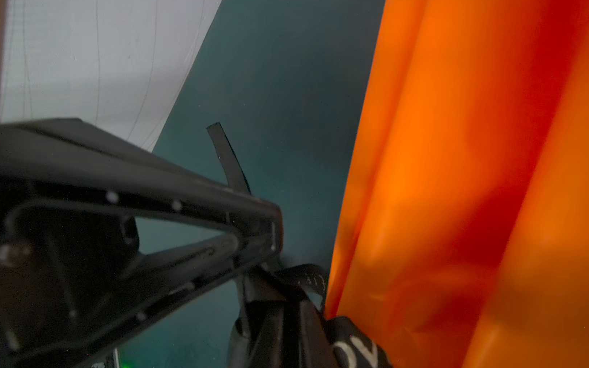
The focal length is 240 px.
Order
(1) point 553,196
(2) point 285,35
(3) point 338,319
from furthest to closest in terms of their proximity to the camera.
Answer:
(2) point 285,35 > (3) point 338,319 > (1) point 553,196

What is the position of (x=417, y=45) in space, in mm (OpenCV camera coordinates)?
(40, -43, 81)

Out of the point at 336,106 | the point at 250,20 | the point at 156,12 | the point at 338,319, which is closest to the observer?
the point at 338,319

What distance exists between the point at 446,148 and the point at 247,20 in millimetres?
466

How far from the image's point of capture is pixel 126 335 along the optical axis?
74mm

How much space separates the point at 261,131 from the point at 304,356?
0.26m

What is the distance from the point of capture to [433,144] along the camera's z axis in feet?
0.27

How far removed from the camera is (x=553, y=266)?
0.224ft

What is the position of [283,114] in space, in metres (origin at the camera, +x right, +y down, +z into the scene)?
(-0.013, -0.076, 0.283)

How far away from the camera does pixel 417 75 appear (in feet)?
0.26

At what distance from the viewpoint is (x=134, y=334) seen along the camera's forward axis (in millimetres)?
76

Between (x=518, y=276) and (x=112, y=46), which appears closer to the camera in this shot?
(x=518, y=276)

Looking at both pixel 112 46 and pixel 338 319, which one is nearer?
pixel 338 319

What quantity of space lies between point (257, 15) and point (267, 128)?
247mm

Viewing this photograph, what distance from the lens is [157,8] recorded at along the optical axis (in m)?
0.48

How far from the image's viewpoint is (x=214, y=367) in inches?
9.09

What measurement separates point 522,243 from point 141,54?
636mm

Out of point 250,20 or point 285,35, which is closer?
point 285,35

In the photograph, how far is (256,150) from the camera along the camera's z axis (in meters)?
0.29

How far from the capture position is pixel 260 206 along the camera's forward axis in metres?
0.08

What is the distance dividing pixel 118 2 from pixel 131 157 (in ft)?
1.89

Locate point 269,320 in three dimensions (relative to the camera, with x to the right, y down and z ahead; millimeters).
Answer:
(-8, 41, 79)

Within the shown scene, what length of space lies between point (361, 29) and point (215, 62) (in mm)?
331
